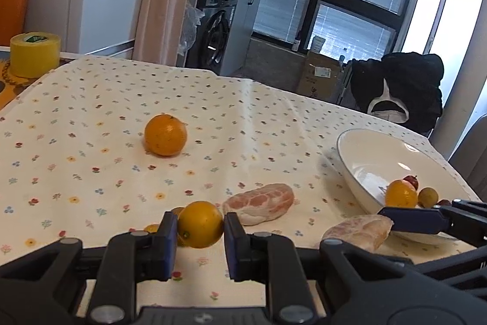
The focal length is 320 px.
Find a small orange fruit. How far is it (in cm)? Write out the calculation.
Location: (166, 132)
Endpoints: (144, 135), (186, 135)
Apparent size = 186 - 144 = 42 px
Real size ~ 4.1 cm
Distance from the camera = focal length * real size / apparent size = 320 * 4.1 / 42 = 31.2 cm
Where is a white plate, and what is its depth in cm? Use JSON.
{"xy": [375, 157], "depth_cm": 38.0}
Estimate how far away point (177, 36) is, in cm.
131.8
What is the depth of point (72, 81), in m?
0.393
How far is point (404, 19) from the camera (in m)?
2.176
